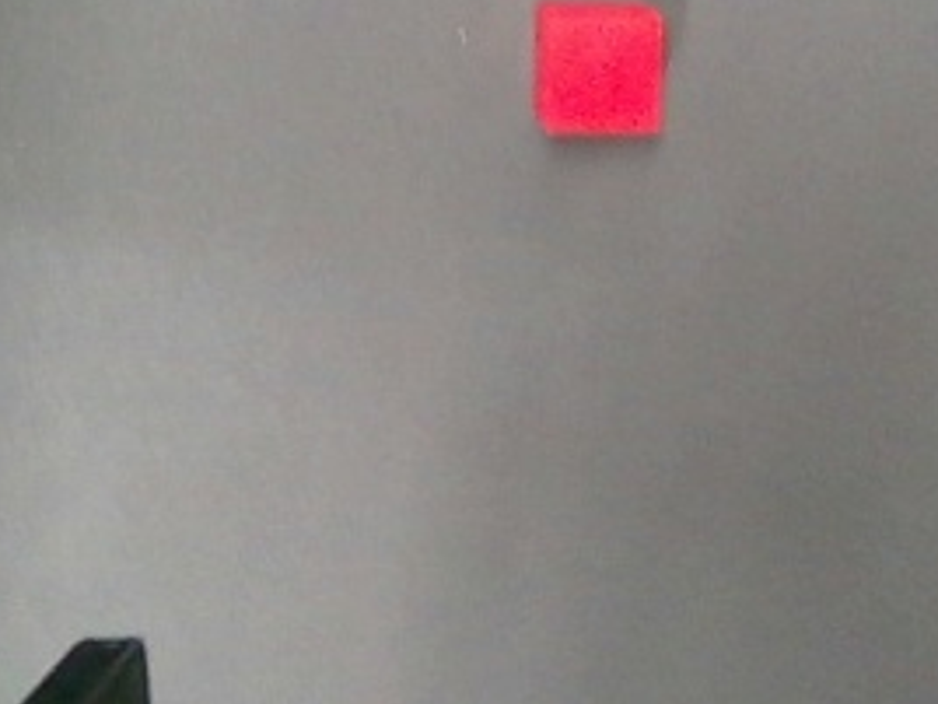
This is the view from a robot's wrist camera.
Q: How far does the red cube lie from the point of view of this shot?
A: 41.3 cm
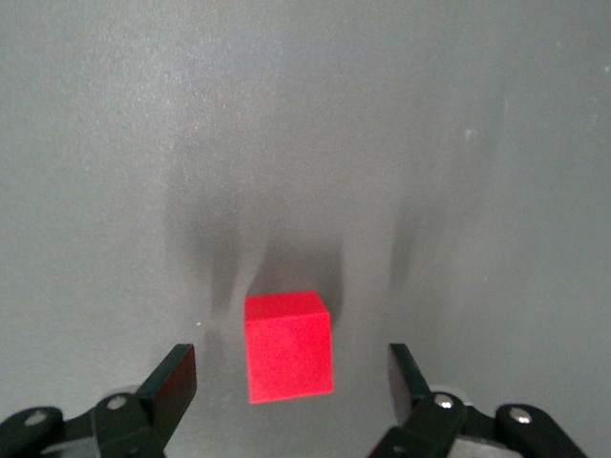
Q: How far does the red cube lie from the point of view of this shot?
A: 14.5 cm
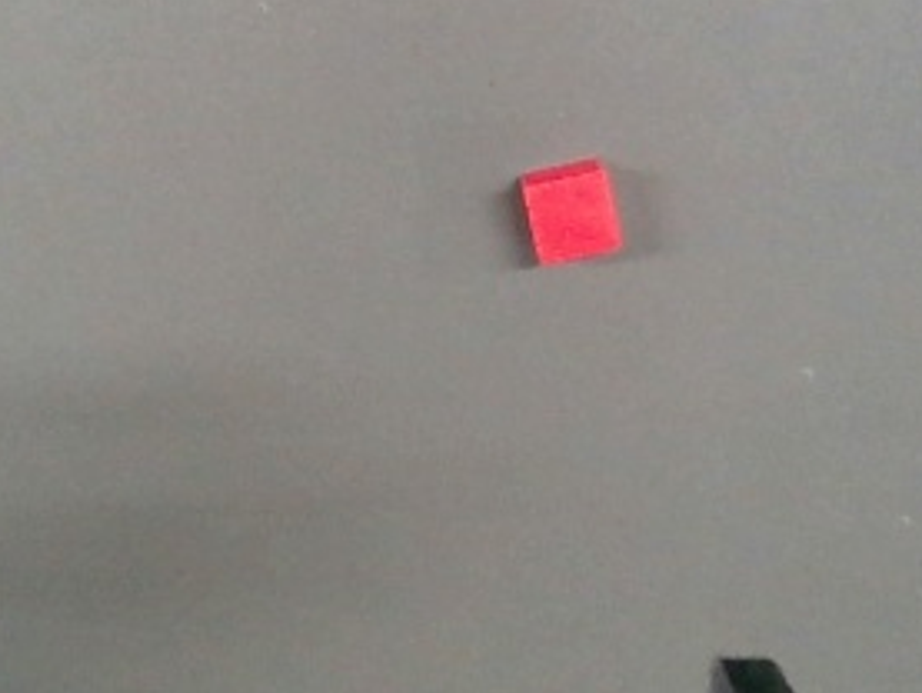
Q: How far does the red cube lie from the point of view of this shot?
A: 56.1 cm
